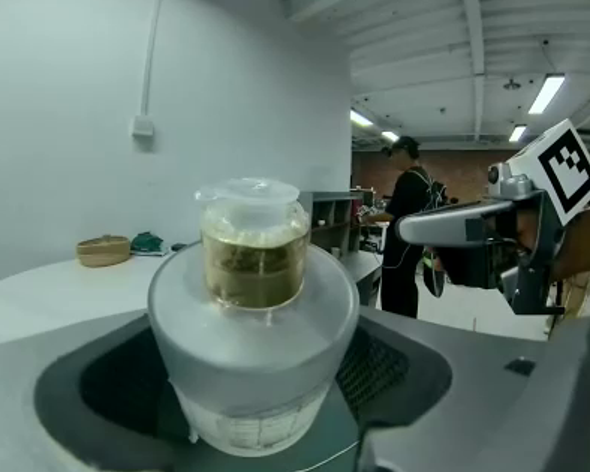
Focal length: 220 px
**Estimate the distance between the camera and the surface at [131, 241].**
34.3 in

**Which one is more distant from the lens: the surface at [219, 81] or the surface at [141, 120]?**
the surface at [219, 81]

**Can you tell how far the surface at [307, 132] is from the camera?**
66.3 in

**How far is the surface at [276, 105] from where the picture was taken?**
54.8 in

